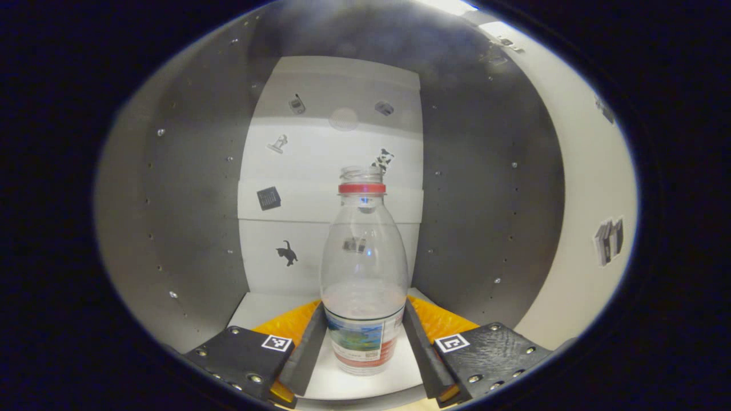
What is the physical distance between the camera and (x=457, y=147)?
0.269m

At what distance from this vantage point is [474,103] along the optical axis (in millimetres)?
208

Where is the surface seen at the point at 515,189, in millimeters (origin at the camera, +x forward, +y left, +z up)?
(164, -182, 25)

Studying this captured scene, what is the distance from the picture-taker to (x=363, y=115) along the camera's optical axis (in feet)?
1.119

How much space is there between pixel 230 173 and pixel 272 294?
27.8 cm

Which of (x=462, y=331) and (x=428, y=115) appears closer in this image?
(x=462, y=331)

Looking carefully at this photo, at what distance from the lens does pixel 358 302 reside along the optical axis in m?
0.096

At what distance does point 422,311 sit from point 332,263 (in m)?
0.074

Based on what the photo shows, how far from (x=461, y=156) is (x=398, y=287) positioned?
26.2 centimetres

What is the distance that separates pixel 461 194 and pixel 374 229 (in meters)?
0.223

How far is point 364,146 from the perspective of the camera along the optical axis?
0.344 m

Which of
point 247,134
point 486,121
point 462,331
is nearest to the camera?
point 462,331

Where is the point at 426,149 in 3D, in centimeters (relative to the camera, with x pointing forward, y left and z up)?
(36.4, -13.6, 14.6)

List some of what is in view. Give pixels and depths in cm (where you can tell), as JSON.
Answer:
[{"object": "bottle", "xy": [364, 274], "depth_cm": 9.8}, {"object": "cabinet", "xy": [194, 217]}, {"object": "white back panel", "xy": [334, 171], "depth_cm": 33.1}]

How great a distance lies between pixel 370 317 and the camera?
0.095 metres

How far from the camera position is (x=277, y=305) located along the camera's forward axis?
268mm

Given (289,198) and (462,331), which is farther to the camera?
(289,198)

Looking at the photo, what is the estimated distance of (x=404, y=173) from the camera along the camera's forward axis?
36.7 cm
